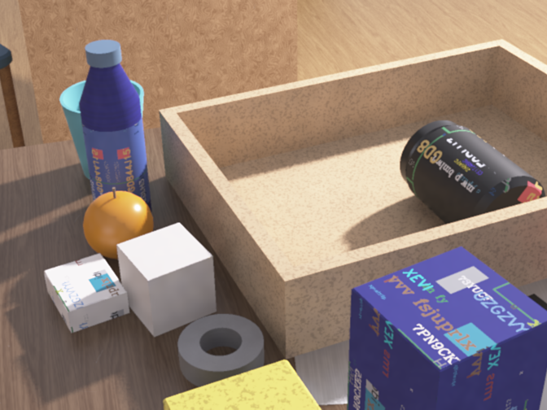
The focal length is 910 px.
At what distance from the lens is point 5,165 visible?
0.95 m

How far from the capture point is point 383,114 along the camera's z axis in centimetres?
98.1

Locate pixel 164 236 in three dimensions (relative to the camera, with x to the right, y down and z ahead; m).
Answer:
(-0.089, 0.025, 0.733)

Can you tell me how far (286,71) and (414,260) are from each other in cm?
132.5

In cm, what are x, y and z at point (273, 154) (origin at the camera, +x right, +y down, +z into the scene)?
(0.0, -5.3, 94.8)

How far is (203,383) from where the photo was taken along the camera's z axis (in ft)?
2.18

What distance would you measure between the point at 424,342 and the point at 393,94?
1.944 feet

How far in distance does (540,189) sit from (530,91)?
23.1 centimetres

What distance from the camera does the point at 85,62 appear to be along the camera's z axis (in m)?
1.84

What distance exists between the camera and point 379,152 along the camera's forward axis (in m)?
0.95

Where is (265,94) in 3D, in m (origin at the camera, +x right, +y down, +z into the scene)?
(-0.008, -0.110, 0.908)

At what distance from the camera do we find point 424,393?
16.29 inches

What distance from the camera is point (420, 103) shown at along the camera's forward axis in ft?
3.26

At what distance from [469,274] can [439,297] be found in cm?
2.5

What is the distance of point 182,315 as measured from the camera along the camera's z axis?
721 millimetres

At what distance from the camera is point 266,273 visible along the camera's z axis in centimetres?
68.6
